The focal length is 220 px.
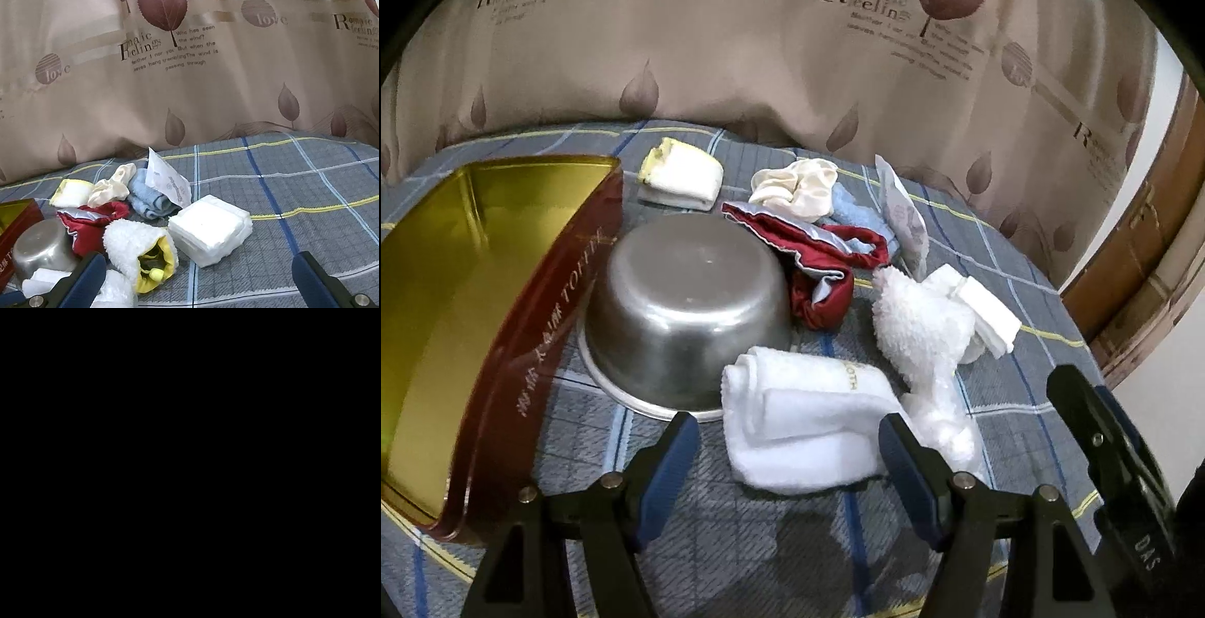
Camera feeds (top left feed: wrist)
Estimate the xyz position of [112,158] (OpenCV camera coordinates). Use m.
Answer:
(-0.184, 0.007, 0.508)

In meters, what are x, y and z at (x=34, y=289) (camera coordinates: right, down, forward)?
(-0.142, 0.112, 0.132)

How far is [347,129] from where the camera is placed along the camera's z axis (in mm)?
494

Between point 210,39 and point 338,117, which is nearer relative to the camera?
point 210,39

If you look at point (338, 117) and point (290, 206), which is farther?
point (338, 117)

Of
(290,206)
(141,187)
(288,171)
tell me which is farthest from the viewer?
(288,171)

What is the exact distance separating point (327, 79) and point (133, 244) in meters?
0.55

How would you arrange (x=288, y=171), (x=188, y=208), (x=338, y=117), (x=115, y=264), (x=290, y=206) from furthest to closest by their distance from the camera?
1. (x=338, y=117)
2. (x=288, y=171)
3. (x=290, y=206)
4. (x=188, y=208)
5. (x=115, y=264)

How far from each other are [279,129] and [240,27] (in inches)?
10.00

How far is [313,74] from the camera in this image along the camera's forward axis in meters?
0.45

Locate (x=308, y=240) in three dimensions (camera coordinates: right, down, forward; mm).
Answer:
(127, 88, 197)

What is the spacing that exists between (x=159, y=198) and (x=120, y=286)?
0.461 feet

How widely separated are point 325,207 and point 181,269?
0.20 meters

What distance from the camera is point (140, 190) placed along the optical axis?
0.972ft

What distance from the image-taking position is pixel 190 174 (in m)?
0.39

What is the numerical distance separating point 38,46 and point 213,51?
0.43 metres

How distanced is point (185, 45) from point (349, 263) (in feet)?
1.40

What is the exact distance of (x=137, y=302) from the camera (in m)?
0.15

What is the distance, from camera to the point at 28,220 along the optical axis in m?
0.26

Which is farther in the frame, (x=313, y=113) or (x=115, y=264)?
(x=313, y=113)

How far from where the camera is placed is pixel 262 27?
41.5 centimetres

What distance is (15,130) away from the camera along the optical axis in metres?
0.46

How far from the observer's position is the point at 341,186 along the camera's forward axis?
0.914 feet
